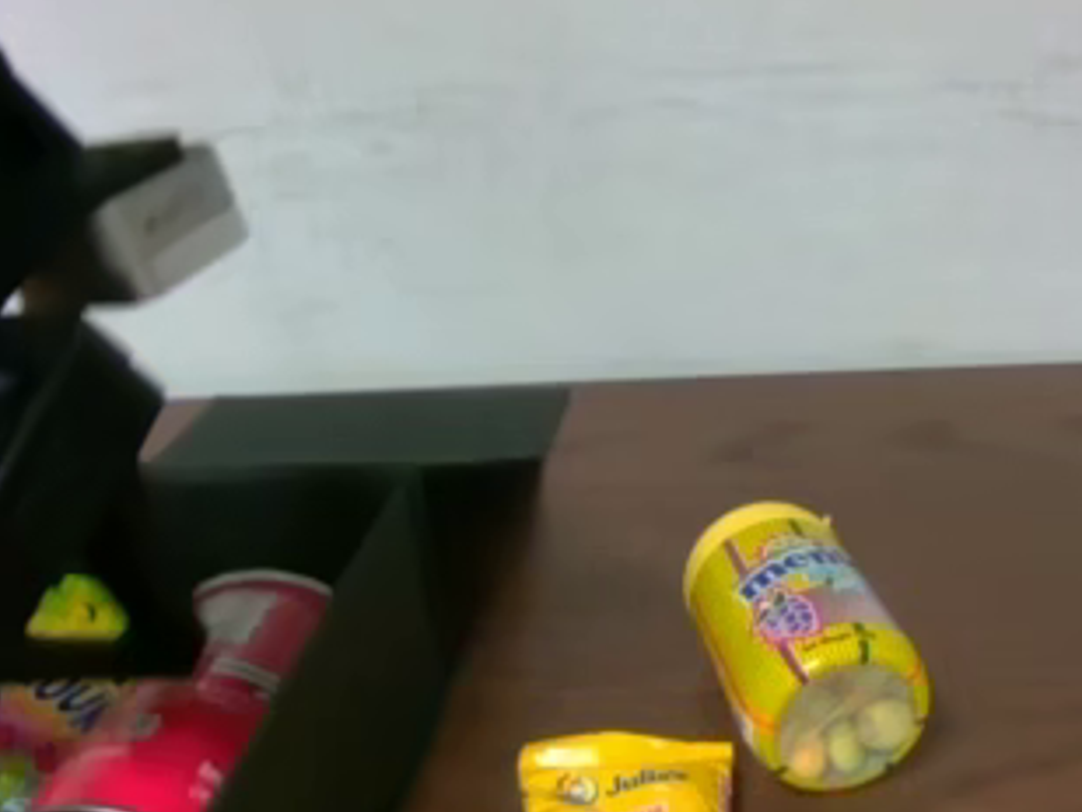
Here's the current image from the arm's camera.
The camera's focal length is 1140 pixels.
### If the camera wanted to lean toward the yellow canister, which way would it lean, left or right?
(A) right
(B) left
(A)

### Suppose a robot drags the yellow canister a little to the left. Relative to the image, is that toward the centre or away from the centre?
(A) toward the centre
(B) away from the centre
(A)

